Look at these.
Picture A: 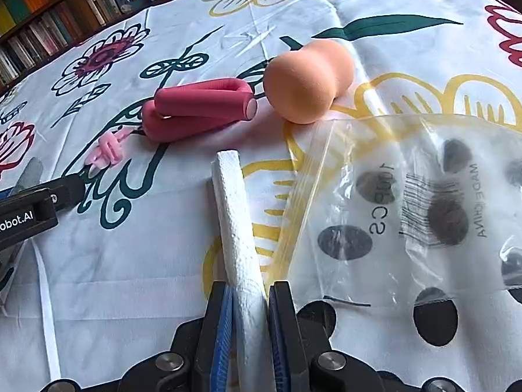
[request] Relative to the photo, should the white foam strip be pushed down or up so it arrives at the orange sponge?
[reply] up
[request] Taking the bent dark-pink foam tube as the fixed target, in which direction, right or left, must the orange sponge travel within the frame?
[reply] left
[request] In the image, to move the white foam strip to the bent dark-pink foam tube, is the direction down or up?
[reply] up
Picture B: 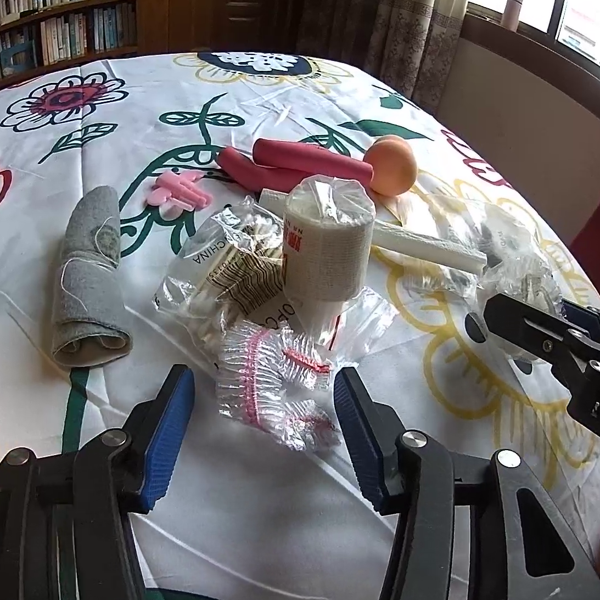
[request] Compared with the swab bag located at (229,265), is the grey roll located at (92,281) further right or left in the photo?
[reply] left
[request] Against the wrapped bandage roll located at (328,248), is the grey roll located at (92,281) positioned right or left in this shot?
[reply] left
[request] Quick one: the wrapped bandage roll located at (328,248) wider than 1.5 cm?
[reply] yes
